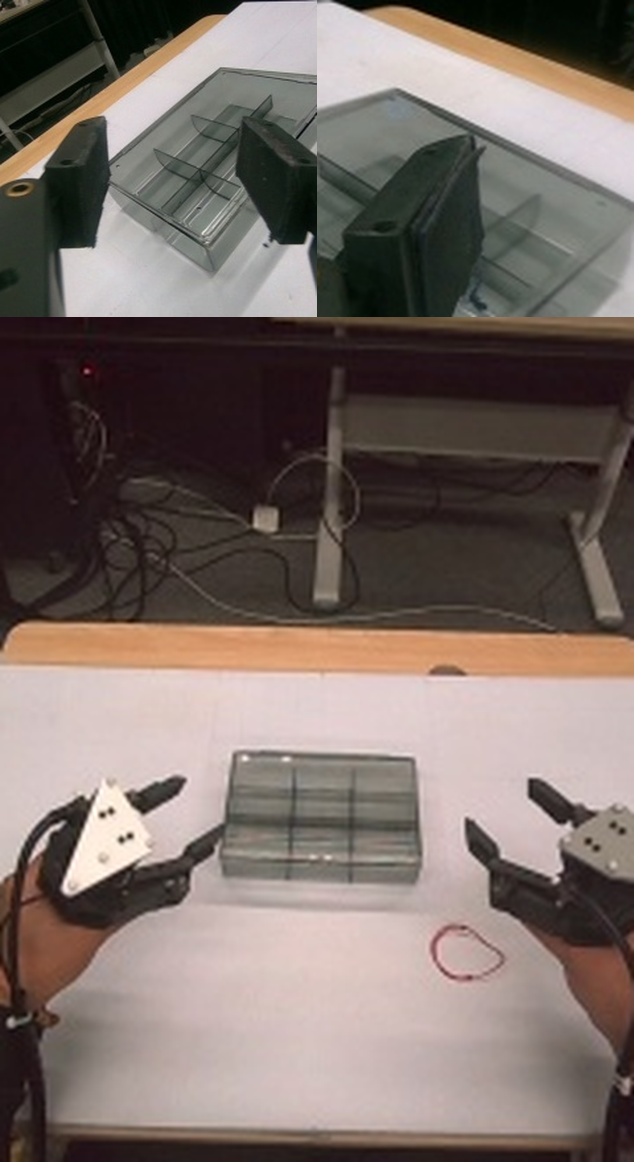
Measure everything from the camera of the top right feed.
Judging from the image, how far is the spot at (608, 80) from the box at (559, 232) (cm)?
Estimated: 171.6 cm.
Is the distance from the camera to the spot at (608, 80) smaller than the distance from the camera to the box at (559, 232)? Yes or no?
no
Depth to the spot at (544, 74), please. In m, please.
The spot at (544, 74) sits about 0.556 m away.
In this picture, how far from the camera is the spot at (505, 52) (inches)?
About 23.8 in from the camera.
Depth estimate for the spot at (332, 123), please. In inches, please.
Roughly 13.0 in from the viewpoint.
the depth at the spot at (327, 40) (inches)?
Somewhere near 21.9 in.
